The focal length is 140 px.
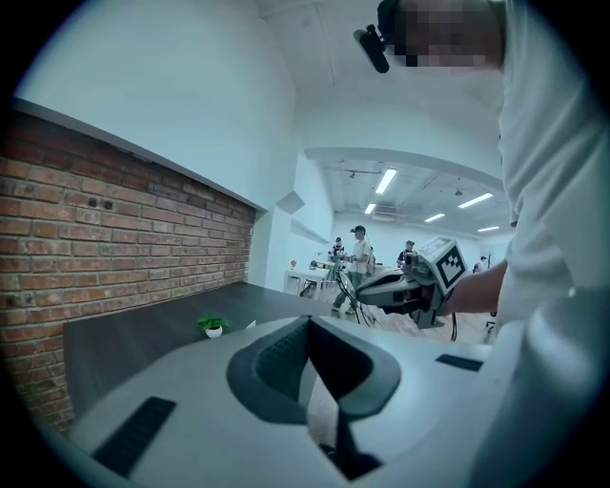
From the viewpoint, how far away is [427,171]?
2523mm

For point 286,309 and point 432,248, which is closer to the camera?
point 432,248

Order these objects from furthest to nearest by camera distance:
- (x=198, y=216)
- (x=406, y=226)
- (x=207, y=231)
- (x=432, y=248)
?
(x=406, y=226), (x=207, y=231), (x=198, y=216), (x=432, y=248)

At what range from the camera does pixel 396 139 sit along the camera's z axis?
3.451 feet

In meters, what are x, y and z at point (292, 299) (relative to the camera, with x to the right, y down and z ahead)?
(-0.087, 0.386, 0.961)

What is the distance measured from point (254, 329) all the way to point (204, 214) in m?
0.93

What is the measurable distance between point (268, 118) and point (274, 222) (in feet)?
3.00

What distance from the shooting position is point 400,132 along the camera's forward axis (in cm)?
103.4

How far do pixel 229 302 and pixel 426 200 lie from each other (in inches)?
220.95

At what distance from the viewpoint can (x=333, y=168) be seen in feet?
9.96

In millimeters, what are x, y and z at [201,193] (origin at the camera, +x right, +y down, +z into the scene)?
(-609, -304, 719)

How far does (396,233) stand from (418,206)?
4.265 feet

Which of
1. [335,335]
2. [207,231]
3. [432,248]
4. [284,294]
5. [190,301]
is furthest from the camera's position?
[284,294]

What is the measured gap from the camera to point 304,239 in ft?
9.63

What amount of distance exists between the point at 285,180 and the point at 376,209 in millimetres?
4637

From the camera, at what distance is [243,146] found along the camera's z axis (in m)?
0.80

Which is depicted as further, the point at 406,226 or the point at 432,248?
the point at 406,226

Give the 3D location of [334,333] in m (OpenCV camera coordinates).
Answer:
(0.018, 0.054, 0.078)

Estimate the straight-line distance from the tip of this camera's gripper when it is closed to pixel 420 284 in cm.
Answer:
18.6

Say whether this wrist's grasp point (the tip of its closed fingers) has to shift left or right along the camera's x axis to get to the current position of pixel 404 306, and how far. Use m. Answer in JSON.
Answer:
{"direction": "right", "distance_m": 0.165}

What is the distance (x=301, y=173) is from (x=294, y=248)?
137.6cm

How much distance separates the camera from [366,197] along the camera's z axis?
14.457ft

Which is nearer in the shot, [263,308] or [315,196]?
[263,308]

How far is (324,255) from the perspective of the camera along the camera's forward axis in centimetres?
476.1

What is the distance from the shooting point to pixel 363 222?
4992 millimetres

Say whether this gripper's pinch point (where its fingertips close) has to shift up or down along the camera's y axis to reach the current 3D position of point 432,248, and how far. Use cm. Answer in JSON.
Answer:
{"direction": "up", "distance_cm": 4.7}

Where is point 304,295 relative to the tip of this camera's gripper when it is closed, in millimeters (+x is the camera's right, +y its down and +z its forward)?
(-12, 1116, 3038)
